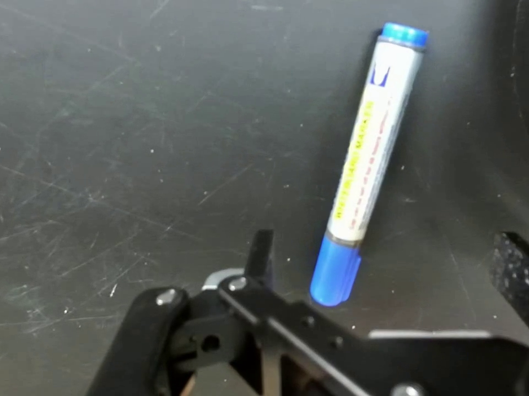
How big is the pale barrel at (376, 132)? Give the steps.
Physical size ~ 12.9 cm
Edges: (330, 306), (405, 25)
Size in the image = sqrt((405 - 330)**2 + (306 - 25)**2) = 291 px
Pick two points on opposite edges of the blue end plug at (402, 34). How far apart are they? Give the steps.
Physical size ~ 1.6 cm
Edges: (383, 30), (426, 40)
Size in the image = sqrt((426 - 383)**2 + (40 - 30)**2) = 44 px
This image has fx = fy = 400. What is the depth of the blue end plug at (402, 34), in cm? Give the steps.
Depth = focal length * physical size / size in the image = 400 * 1.6 / 44 = 14.5 cm
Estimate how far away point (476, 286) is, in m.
0.214
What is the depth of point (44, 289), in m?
0.206
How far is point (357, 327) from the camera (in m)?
0.223
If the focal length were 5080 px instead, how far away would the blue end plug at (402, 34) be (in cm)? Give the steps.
Depth = focal length * physical size / size in the image = 5080 * 1.6 / 44 = 184.7 cm
